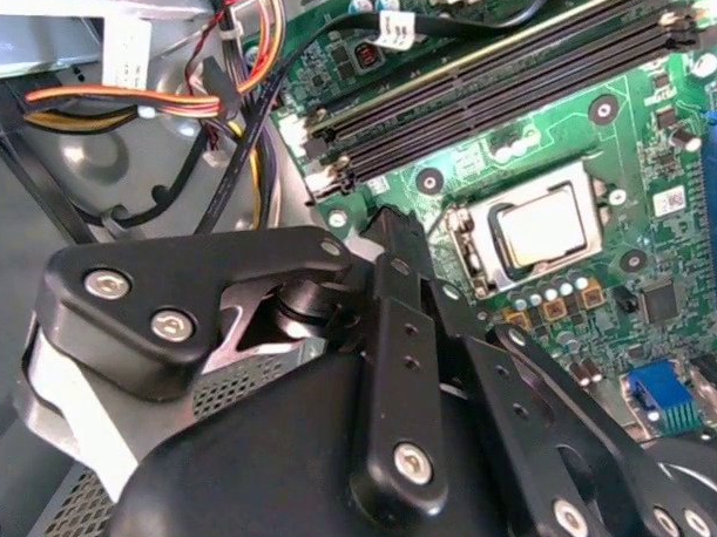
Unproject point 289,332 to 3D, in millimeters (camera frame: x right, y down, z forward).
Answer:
(-16, 15, 111)

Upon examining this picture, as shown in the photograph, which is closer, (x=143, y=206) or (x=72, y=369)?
(x=72, y=369)

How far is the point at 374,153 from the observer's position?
190 millimetres

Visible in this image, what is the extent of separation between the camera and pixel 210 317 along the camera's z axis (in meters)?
0.078

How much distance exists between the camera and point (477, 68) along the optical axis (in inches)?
6.85

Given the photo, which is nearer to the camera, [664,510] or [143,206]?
[664,510]

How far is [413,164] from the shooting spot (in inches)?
7.81

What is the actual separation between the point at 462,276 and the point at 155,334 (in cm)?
17.4

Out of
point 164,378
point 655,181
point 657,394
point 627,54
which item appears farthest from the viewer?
point 657,394

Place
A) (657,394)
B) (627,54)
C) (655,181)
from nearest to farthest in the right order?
(627,54) < (655,181) < (657,394)

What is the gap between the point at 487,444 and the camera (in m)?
0.079

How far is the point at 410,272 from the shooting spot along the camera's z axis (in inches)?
4.84

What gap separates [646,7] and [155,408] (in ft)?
0.670

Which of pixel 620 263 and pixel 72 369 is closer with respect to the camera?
pixel 72 369

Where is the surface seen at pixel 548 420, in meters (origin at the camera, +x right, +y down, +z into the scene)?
(0.041, 0.033, 0.100)

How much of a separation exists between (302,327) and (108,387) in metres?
0.048

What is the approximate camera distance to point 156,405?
7.2cm

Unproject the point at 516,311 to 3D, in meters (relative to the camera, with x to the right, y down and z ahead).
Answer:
(0.078, 0.021, 0.228)

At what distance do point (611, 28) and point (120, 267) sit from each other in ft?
0.614

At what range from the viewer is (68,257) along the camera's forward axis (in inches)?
2.88

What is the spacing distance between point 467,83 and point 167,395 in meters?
0.158

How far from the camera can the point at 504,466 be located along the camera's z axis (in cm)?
7.3

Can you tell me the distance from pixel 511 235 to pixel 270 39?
0.416 ft
